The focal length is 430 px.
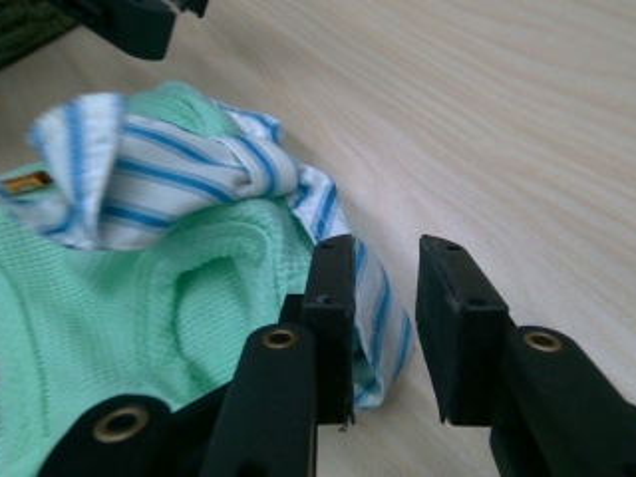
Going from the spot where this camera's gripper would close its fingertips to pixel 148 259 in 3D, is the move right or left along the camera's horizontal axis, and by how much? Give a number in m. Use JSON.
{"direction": "left", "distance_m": 0.063}

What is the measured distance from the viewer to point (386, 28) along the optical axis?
0.229 metres

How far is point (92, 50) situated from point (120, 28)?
161 mm

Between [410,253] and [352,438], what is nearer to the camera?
[352,438]

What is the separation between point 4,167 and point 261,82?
0.149 meters

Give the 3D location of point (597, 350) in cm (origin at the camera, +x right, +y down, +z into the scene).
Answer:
(8.9, 3.6, 13.2)

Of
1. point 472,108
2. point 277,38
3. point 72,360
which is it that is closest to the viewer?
point 72,360

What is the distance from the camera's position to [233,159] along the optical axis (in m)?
0.118

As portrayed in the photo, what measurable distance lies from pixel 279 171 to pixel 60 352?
0.081m

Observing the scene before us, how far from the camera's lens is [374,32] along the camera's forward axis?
0.230 m

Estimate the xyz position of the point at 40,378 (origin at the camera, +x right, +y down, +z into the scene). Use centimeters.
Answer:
(-7.8, 3.9, 12.5)

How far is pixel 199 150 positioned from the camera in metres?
0.111

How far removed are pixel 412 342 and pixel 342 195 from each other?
0.234 ft

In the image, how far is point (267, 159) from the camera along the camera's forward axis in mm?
120

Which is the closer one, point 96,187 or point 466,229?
point 96,187

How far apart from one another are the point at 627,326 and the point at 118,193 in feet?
0.502

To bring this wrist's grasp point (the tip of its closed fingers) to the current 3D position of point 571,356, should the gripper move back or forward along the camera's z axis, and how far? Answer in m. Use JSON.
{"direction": "back", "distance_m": 0.052}

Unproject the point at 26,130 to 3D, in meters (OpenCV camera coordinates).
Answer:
(-0.168, -0.063, 0.259)

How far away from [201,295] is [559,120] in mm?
160

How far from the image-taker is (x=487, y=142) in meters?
0.180

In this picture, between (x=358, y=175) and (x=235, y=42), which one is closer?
(x=358, y=175)

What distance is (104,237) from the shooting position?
0.098m

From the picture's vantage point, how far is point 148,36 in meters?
0.156

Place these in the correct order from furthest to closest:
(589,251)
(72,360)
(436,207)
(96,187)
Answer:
(436,207) > (589,251) > (72,360) > (96,187)

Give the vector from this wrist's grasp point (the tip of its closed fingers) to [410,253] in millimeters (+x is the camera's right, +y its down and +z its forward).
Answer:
(20, -1, 51)

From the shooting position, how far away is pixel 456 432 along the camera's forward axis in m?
0.130

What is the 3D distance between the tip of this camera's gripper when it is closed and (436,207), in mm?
69
